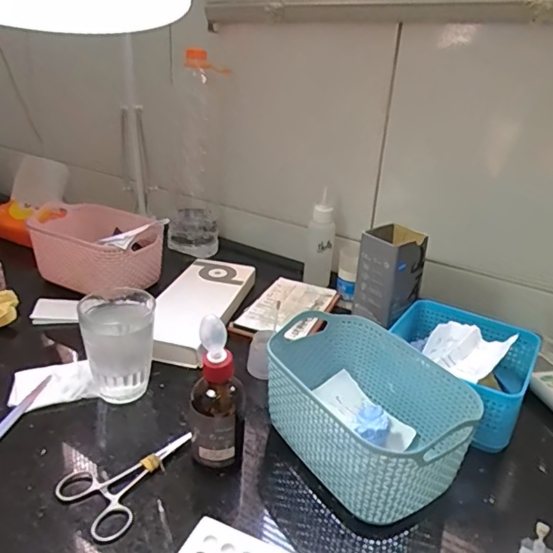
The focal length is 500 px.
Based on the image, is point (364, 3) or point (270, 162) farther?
point (270, 162)

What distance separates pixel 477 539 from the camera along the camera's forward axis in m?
0.366

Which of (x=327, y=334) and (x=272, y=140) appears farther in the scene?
(x=272, y=140)

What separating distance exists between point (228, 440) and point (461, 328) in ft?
0.887

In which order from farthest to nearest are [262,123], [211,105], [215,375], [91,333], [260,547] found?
[262,123] > [211,105] > [91,333] > [215,375] > [260,547]

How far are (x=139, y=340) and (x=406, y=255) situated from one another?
0.286 metres

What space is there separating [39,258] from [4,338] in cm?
13.8

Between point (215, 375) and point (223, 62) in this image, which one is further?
point (223, 62)

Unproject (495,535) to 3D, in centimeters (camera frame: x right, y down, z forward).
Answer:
(16.1, 19.0, 36.8)

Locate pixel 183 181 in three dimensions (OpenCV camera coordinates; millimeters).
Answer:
(-159, -162, 855)

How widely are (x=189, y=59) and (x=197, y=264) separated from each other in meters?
0.318

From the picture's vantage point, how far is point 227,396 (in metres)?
0.396

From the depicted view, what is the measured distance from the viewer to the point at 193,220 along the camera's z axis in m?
0.844

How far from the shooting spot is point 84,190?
102.0cm

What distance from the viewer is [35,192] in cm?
103.7

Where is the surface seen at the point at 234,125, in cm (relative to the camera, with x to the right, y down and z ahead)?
(-6.9, -25.0, 83.1)

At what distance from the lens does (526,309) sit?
2.200 feet

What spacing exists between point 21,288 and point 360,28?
649 mm

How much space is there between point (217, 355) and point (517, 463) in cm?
27.9

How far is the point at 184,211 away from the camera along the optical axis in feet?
2.922

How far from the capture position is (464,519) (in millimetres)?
384

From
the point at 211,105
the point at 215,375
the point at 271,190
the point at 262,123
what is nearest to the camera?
the point at 215,375

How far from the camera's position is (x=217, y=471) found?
15.97 inches
